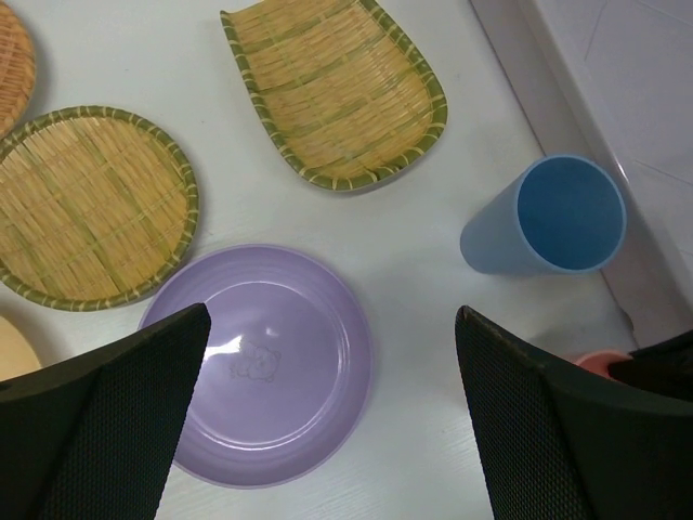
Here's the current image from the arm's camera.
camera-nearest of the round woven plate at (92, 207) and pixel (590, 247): Pixel (590, 247)
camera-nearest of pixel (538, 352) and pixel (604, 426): Pixel (604, 426)
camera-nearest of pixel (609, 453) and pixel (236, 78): Pixel (609, 453)
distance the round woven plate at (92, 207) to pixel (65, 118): 79 millimetres
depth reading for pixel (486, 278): 416 millimetres
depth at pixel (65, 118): 364 millimetres
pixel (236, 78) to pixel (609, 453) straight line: 431 millimetres
